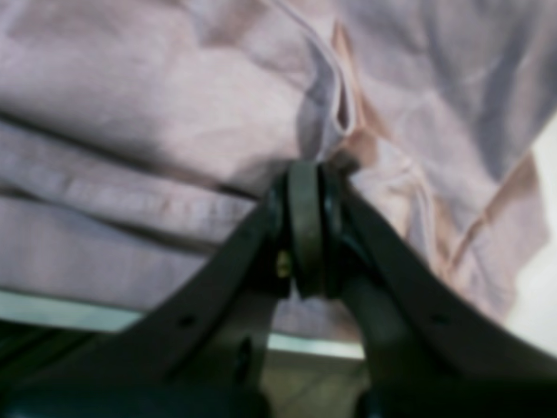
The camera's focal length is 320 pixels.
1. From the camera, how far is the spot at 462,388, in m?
About 0.036 m.
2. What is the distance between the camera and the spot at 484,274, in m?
About 0.112 m.
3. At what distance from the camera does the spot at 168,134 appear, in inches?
About 4.7 in.
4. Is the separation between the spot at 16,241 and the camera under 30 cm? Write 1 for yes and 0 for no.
1
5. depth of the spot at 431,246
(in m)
About 0.109 m.
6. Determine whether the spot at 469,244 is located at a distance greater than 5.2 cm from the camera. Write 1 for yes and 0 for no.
1
